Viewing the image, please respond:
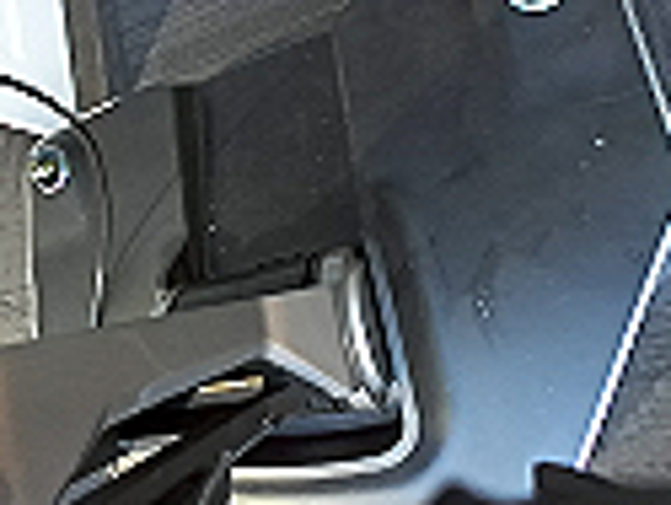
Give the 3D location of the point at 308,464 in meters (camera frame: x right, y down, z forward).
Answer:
(-0.023, 0.181, 0.398)

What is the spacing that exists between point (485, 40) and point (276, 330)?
31.8cm

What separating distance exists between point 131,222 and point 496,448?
1.380ft

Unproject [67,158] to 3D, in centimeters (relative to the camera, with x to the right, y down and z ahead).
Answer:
(-32.3, -11.3, 54.3)

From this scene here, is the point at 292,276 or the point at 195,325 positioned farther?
the point at 292,276

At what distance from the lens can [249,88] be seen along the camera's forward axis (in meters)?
0.535

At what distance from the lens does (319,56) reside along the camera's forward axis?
51.3cm

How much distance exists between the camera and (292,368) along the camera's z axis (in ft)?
0.896

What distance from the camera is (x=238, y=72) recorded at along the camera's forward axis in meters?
0.546

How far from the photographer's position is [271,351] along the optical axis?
260 millimetres

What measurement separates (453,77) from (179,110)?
0.297 m

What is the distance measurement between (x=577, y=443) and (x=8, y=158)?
1058 millimetres

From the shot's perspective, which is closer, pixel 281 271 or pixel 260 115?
pixel 281 271

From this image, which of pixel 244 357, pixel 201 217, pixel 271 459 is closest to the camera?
pixel 244 357

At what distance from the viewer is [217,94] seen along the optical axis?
550mm

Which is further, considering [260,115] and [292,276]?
[260,115]

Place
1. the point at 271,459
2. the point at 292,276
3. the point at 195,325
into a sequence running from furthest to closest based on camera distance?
the point at 271,459
the point at 292,276
the point at 195,325

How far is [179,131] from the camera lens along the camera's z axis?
0.512 meters

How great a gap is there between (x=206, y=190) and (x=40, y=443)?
0.421m

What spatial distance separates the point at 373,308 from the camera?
0.368 metres

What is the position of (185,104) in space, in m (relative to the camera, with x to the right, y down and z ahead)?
(-0.173, -0.170, 0.530)

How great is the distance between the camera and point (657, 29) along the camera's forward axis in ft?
1.329

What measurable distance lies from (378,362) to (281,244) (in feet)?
0.576
